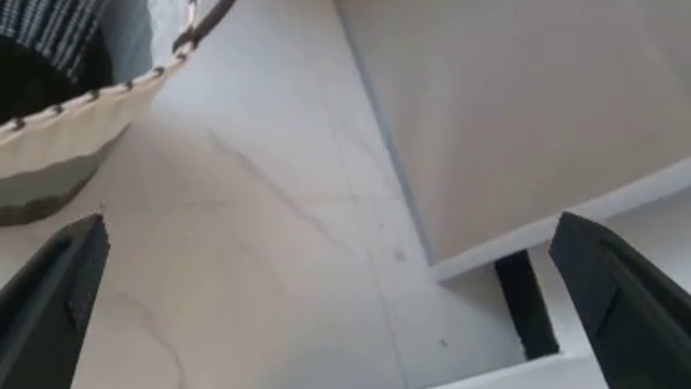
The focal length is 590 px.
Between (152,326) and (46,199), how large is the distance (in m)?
0.251

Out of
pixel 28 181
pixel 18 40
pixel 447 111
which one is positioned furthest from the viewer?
pixel 447 111

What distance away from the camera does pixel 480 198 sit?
1.146 metres

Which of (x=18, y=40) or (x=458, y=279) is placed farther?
(x=458, y=279)

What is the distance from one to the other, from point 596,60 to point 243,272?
0.668 metres

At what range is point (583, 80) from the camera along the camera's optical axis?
1.023m

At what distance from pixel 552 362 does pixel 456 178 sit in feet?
1.284

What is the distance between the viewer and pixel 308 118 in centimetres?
117.6

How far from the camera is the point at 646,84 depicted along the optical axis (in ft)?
3.160

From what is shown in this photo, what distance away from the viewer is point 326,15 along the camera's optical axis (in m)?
1.324

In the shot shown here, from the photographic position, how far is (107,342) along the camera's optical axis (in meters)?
0.786

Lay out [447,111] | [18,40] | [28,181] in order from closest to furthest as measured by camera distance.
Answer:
1. [28,181]
2. [18,40]
3. [447,111]

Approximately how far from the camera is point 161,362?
2.698 feet

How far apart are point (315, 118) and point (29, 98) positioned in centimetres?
53.6

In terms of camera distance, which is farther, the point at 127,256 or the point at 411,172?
the point at 411,172

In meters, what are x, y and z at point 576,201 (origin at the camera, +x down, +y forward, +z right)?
(0.014, 1.037, 0.385)

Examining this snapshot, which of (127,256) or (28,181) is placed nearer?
(28,181)

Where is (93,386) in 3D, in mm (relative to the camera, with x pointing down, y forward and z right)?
(263, 755, -348)

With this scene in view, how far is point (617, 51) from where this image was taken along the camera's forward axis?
989 millimetres

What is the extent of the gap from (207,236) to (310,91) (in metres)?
0.408

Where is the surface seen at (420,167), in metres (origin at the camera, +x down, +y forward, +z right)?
(-0.053, 1.227, 0.148)

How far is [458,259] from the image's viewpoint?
117.9 centimetres

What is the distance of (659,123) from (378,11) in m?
0.596
